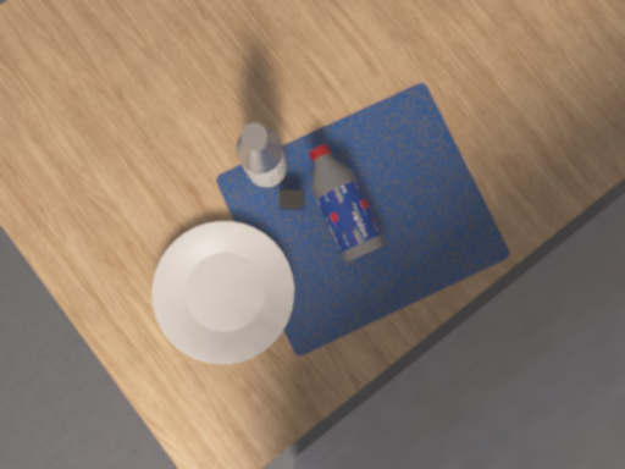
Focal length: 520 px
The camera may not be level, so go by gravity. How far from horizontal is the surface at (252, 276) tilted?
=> ~0 degrees
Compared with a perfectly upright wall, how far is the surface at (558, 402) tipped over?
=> ~0 degrees
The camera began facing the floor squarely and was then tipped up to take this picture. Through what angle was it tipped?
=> ~5 degrees
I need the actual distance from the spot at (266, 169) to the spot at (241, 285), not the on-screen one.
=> ~195 millimeters
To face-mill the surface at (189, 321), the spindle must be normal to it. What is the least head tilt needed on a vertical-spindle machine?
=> ~20 degrees
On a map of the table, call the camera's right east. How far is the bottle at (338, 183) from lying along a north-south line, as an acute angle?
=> ~26 degrees
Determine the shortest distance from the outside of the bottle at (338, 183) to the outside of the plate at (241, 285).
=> ~74 millimeters
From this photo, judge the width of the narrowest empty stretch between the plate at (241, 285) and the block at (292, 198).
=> ~43 millimeters
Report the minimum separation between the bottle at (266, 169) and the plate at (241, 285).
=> ~60 millimeters
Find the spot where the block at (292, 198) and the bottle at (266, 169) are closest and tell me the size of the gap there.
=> ~13 millimeters
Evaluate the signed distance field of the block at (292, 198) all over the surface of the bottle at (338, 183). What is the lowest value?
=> ~11 millimeters
